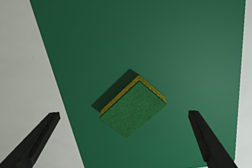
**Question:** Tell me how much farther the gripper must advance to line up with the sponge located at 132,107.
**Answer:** 17.1 cm

